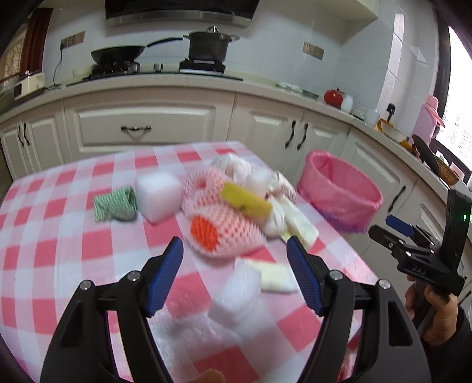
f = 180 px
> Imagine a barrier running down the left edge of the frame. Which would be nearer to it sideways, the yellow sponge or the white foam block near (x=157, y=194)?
the white foam block
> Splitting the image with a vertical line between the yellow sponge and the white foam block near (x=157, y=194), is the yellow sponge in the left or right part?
right
